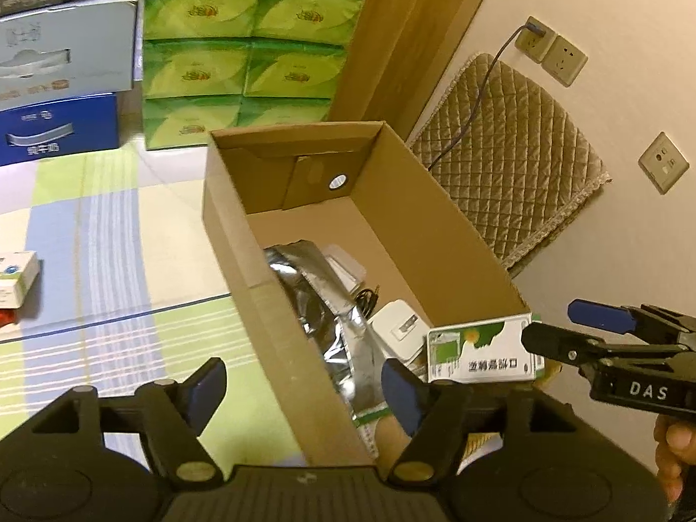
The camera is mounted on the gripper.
[request] If an object sitting exactly at the photo's centre swapped places with the green-and-white carton at (x=478, y=350), which way would the green-and-white carton at (x=478, y=350) move, right or left?
[reply] left
[request] Would a gripper nudging the open cardboard box at (x=233, y=235) straight to the image's vertical midline push it left or right?
[reply] right
